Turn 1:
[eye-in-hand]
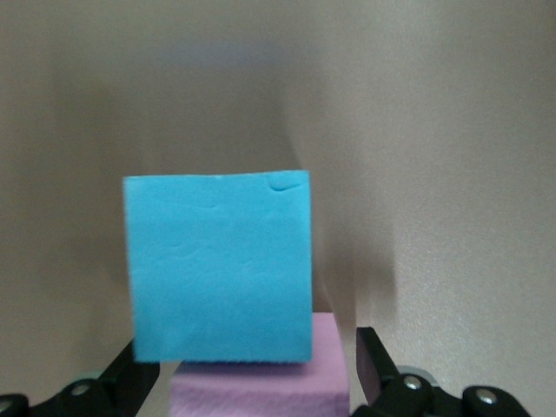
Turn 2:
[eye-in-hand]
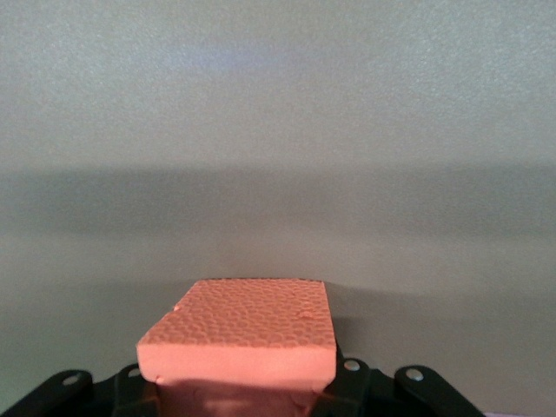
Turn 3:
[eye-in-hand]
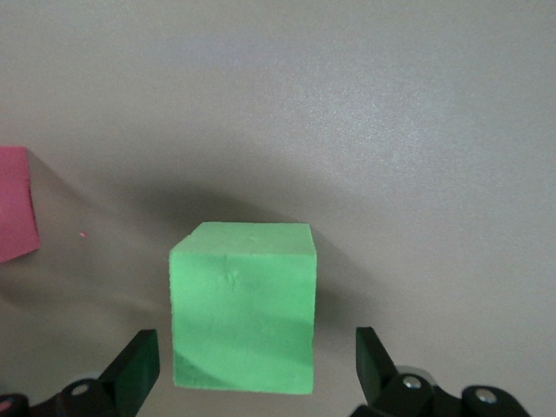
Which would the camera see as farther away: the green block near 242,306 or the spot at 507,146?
the spot at 507,146
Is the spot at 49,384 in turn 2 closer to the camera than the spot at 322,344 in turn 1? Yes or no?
yes
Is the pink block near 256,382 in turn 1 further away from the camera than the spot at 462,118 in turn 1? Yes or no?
no
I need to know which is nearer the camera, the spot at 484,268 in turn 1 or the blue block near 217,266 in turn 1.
the blue block near 217,266 in turn 1
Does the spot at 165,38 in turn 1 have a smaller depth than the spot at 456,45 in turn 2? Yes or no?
no
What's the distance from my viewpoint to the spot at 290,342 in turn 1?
about 105 mm
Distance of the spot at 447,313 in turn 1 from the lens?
about 156 mm
